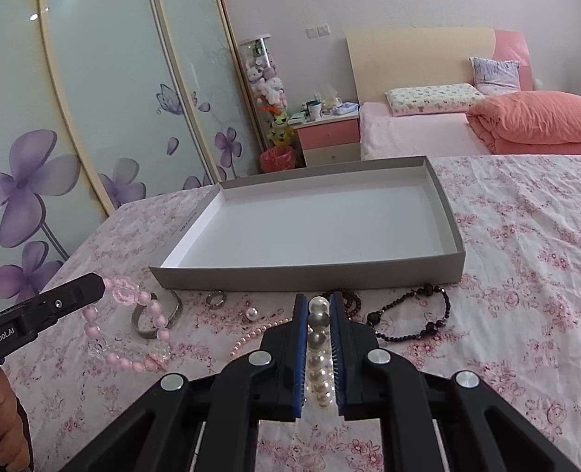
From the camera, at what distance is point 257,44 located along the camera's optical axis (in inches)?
69.96

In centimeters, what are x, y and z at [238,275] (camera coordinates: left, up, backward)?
(4.9, -3.7, -26.4)

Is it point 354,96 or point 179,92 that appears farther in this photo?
point 354,96

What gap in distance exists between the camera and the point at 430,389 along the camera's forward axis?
67mm

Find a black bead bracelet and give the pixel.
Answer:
[411, 319]

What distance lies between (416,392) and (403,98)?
6.212ft

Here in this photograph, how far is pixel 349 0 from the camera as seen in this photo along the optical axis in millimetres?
1550

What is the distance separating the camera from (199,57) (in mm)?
1545

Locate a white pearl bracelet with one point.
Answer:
(319, 340)

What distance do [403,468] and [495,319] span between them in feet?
0.63

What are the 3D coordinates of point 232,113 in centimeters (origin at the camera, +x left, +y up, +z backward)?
(44.1, 89.4, -195.2)

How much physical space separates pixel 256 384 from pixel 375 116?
1.85 meters

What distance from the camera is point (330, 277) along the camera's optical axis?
0.778 ft

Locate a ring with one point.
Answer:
[216,299]

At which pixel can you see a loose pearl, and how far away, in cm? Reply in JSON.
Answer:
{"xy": [251, 313], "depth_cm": 24.6}

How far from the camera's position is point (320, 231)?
1.079 feet

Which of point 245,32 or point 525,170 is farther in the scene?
point 245,32

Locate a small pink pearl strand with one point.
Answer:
(253, 335)

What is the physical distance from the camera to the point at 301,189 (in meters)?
0.42

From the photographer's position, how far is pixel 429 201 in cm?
31.3

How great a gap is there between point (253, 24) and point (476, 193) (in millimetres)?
2282

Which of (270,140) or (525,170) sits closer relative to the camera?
(525,170)
